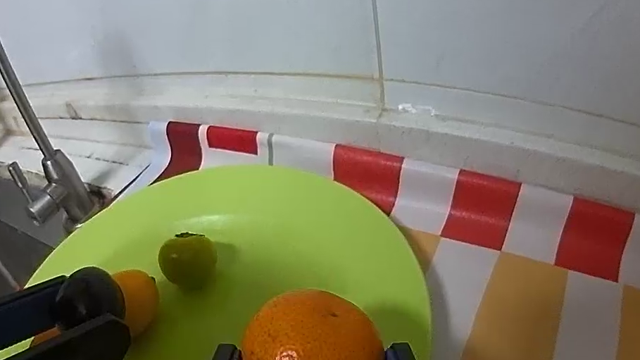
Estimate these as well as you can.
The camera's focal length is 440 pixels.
<question>From the camera's view, which side of the small green fruit seen at 187,260 should you push, left or right, to slide it away from the dark plum?
Options: right | left</question>
<answer>left</answer>
<question>First claim: the dark plum is closer to the camera than the small green fruit seen at 187,260. Second claim: the small green fruit seen at 187,260 is closer to the camera than the dark plum. Which should be rejected, the second claim or the first claim?
Options: the first claim | the second claim</question>
<answer>the second claim</answer>
<question>When the small green fruit seen at 187,260 is spotted after the dark plum during a straight side-to-side glance across the photo, toward which side, right or left, is the glance moving?
Options: right | left</question>
<answer>right</answer>
